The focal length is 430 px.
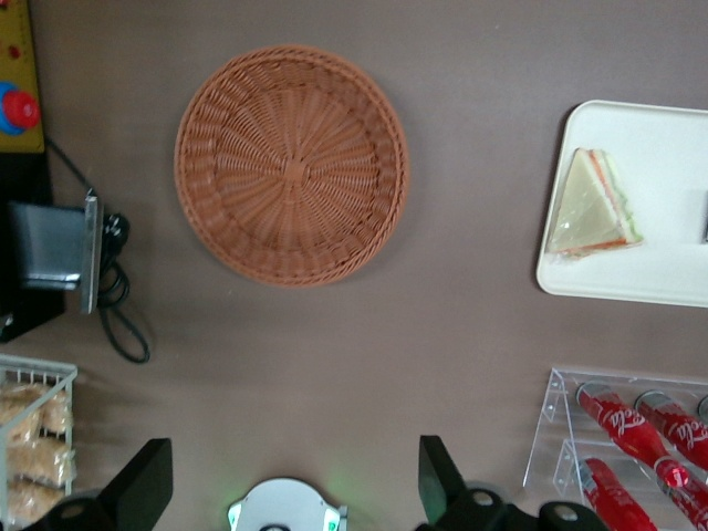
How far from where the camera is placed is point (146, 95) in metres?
0.561

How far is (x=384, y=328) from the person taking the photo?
2.123 ft

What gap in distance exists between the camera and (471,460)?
0.709 meters

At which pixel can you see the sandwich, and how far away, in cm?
(594, 206), 58.1 cm

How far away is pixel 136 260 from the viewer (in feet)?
2.037

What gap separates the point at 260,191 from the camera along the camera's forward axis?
57.9 cm

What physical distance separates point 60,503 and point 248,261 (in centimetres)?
48.4

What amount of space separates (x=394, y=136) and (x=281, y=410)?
45.4cm

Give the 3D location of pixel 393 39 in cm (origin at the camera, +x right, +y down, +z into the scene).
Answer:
(4.6, -29.4, 54.2)

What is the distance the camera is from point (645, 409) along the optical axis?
666 millimetres

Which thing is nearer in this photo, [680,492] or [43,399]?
[680,492]

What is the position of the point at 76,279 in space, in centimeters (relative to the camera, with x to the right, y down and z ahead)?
(-38.0, 1.1, 57.8)

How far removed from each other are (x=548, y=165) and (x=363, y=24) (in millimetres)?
306

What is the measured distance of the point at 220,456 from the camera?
71.1 centimetres

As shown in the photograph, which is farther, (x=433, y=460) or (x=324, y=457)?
(x=324, y=457)

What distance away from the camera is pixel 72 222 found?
552mm

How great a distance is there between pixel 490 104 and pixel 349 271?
28.8 cm
